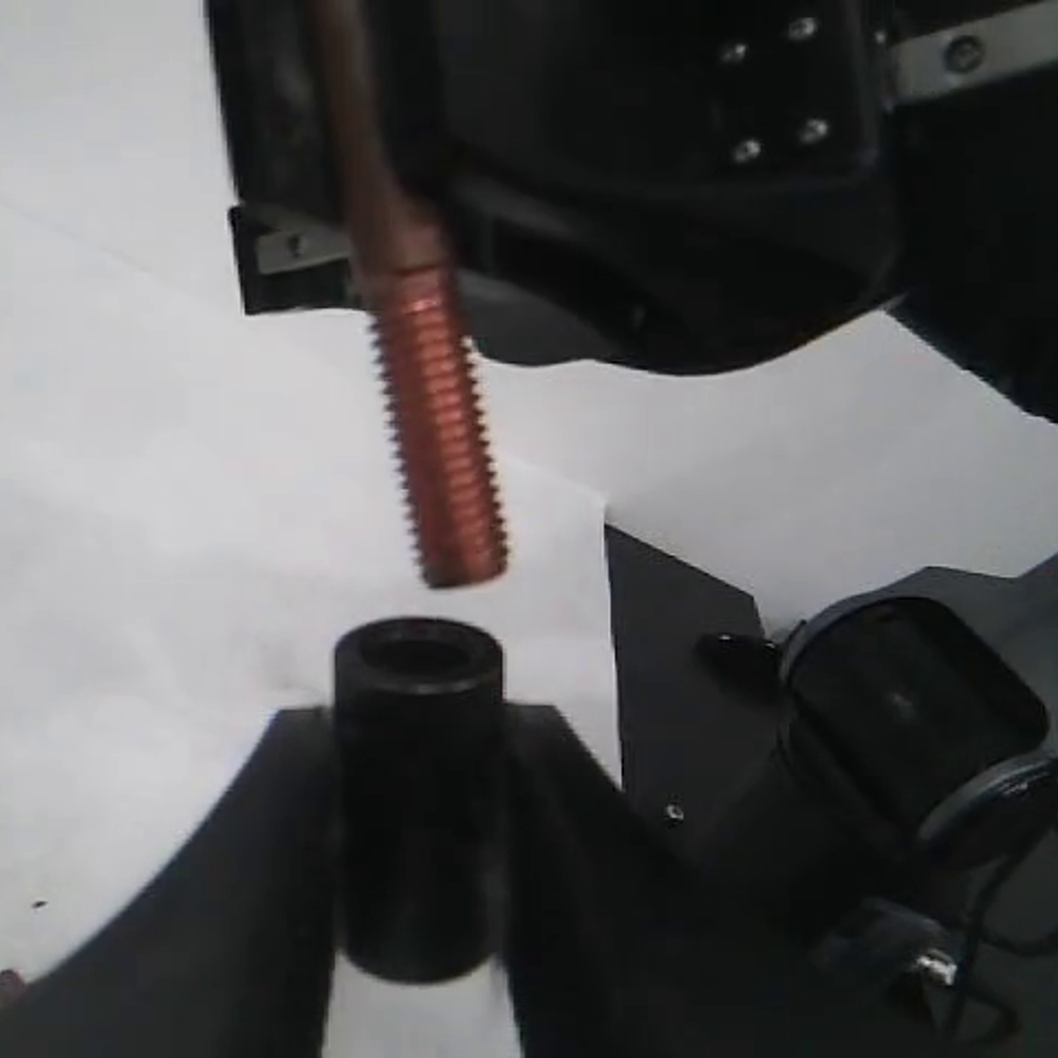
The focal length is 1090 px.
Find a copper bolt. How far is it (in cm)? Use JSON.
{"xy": [435, 441], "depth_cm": 10.7}
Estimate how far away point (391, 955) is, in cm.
10.6
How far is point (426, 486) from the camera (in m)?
0.107
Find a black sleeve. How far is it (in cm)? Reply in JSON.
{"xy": [422, 796], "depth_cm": 10.2}
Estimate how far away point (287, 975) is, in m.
0.080
